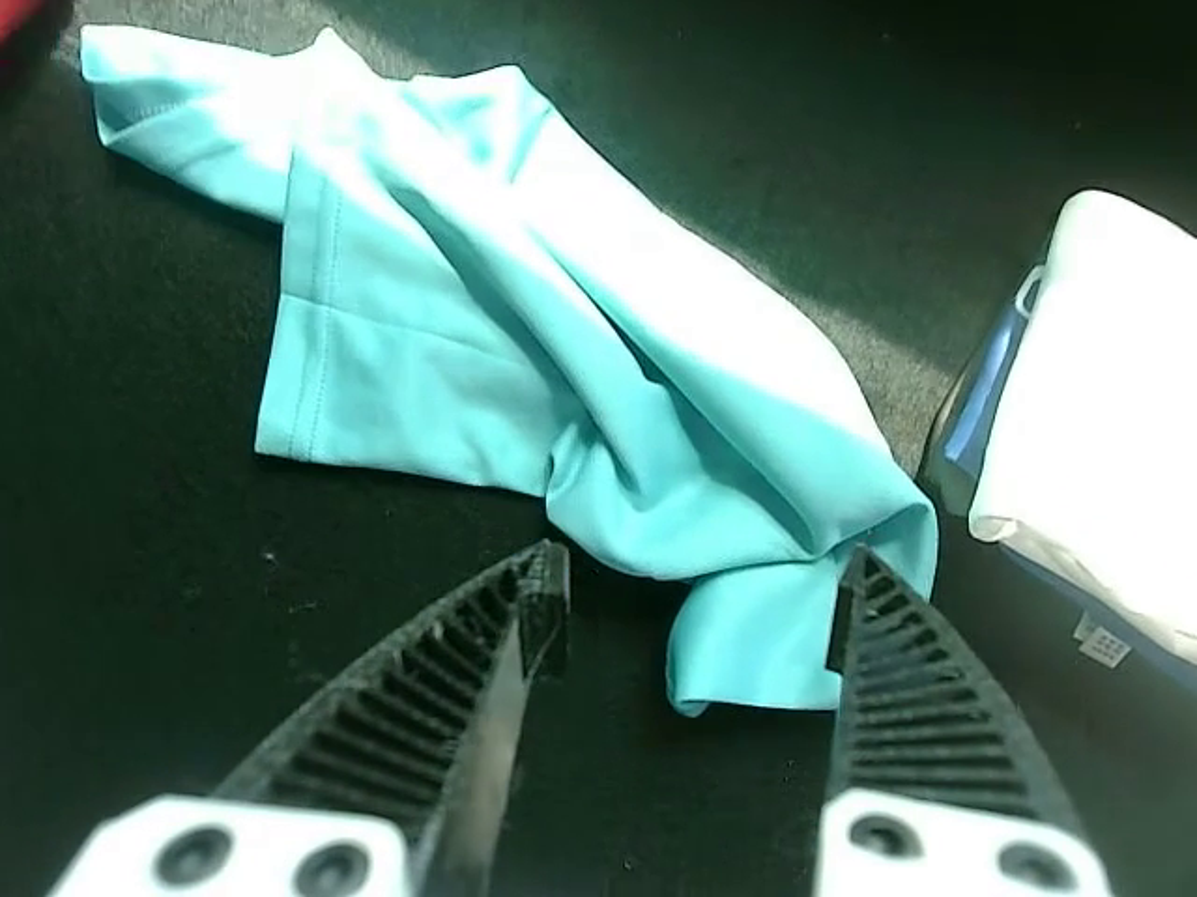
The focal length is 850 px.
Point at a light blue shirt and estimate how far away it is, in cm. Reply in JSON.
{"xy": [543, 355], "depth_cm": 30.7}
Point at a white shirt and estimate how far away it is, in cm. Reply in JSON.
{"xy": [1104, 449], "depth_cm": 27.8}
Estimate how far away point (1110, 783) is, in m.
0.33
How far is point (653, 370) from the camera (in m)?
0.30
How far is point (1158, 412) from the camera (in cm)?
28.3
